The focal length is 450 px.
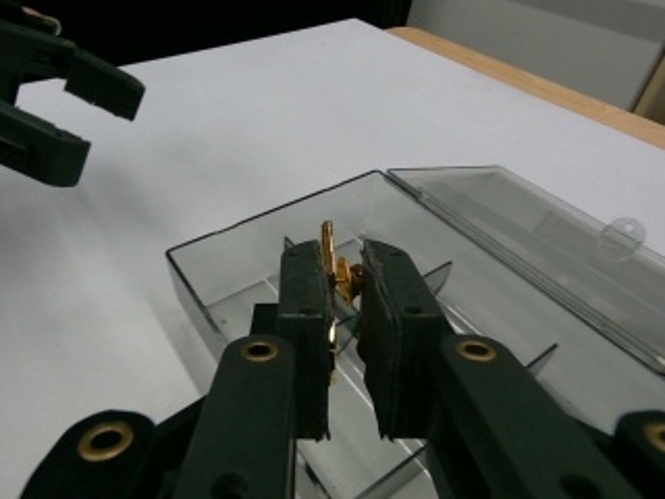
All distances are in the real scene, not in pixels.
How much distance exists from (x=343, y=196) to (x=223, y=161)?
0.129 meters

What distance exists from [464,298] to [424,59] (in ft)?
1.157

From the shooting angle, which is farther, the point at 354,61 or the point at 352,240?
the point at 354,61

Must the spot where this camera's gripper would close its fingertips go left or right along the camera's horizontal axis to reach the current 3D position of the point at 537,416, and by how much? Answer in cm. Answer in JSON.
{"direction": "right", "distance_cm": 2.3}

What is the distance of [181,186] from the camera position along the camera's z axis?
0.995ft

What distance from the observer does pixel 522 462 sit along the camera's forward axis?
48mm

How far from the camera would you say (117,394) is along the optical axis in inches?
7.45

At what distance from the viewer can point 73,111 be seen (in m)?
0.376

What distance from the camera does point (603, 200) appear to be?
1.038ft

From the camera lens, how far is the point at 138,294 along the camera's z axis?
0.759 ft

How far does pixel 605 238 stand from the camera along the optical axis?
0.286 metres

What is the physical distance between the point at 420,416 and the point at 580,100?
504 millimetres

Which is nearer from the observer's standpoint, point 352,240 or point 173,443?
point 173,443

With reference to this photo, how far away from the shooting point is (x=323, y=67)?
466mm

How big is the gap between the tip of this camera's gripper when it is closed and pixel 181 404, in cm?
11.7

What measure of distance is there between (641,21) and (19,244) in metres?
1.472

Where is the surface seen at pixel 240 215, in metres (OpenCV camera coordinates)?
(-0.059, -0.022, 0.284)

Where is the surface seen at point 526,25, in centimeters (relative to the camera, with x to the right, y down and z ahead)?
(58.0, -67.0, 138.7)

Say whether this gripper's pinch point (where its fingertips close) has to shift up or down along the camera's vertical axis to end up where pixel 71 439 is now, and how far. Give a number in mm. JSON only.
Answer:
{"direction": "down", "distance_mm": 17}

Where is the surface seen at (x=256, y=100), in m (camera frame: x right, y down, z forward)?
(-0.069, -0.134, 0.404)

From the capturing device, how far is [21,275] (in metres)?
0.236

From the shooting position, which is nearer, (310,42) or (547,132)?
(547,132)

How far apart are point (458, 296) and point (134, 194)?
214mm

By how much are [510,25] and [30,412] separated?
159.7 centimetres

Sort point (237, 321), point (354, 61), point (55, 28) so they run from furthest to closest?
point (354, 61)
point (55, 28)
point (237, 321)

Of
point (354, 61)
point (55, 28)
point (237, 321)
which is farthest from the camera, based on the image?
point (354, 61)

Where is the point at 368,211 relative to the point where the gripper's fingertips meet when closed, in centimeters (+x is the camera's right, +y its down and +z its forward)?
(1.9, -2.9, 15.0)
